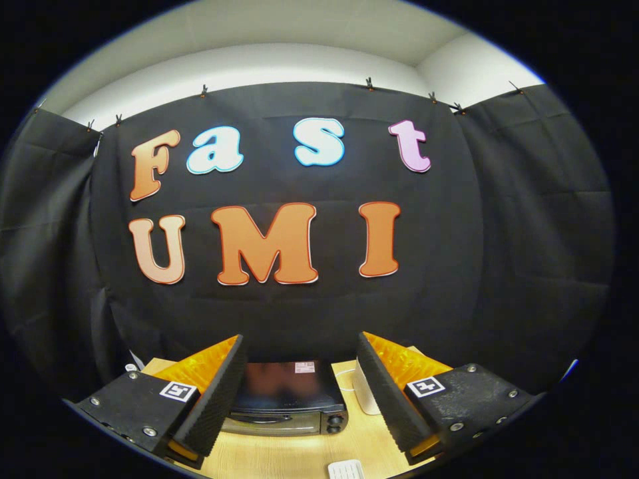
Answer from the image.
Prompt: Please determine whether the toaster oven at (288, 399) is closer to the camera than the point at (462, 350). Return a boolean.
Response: True

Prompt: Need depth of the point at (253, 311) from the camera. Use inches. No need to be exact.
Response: 28 in.

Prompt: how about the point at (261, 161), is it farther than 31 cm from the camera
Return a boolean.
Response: True

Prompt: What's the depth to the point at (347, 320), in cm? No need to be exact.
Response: 76 cm.

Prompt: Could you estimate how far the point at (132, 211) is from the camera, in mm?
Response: 664 mm.

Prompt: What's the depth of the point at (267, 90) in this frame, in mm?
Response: 722 mm.

